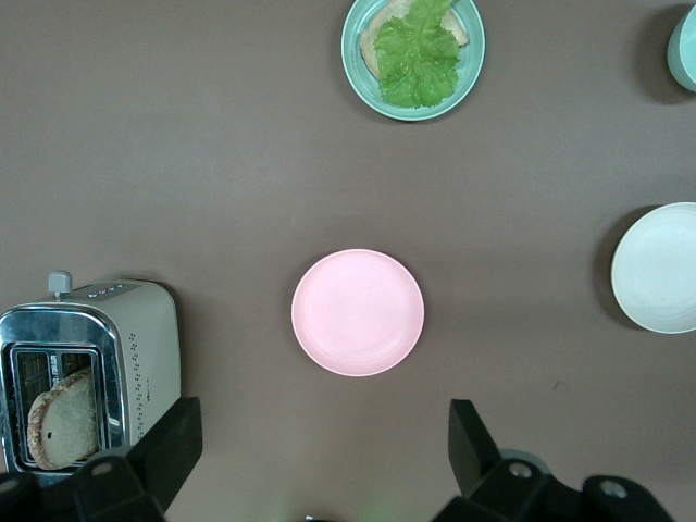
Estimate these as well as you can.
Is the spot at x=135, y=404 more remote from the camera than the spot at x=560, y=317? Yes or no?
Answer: no
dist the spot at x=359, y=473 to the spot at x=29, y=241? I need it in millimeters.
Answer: 644
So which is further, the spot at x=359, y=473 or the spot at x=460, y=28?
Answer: spot at x=359, y=473
